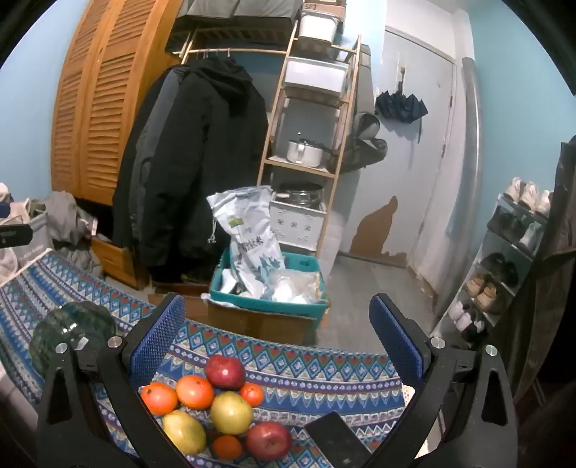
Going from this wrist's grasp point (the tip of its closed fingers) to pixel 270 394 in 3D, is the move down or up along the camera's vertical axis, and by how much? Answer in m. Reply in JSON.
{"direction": "down", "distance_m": 0.268}

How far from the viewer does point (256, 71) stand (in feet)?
2.925

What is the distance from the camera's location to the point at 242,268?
2.235 ft

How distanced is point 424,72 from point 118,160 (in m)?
2.072

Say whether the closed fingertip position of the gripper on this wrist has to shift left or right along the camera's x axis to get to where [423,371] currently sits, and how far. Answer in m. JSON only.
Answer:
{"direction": "right", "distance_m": 0.050}

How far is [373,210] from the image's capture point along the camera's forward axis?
160.9 cm

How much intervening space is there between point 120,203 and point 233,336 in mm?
630

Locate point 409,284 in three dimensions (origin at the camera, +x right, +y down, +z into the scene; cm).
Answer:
(102.4, 40.7, 148.8)

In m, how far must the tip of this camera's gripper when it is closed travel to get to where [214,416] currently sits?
0.289

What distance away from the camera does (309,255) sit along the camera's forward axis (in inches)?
35.07

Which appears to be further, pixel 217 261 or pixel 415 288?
pixel 415 288

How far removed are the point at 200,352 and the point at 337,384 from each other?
288mm

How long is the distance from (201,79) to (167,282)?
2.696ft

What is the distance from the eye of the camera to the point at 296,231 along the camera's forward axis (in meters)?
0.857

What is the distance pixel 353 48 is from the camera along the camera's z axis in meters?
0.663

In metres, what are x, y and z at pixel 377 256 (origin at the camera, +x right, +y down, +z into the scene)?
(0.838, 0.197, 1.748)

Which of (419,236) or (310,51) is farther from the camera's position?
(419,236)

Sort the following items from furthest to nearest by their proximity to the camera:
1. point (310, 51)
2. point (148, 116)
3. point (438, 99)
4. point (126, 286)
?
point (438, 99)
point (126, 286)
point (310, 51)
point (148, 116)

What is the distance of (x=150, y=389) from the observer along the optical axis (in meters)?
0.237

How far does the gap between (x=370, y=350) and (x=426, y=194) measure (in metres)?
1.301

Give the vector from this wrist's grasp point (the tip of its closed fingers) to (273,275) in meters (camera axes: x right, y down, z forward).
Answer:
(-0.016, 0.093, 0.544)

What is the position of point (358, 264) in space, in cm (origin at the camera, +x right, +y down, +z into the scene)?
(63.6, 25.2, 168.2)

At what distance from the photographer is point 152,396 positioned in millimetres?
227

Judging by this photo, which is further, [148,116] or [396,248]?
[396,248]

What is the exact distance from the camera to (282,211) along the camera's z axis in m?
0.831

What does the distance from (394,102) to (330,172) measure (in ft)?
3.170

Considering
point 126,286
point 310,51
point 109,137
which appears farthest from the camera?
point 126,286
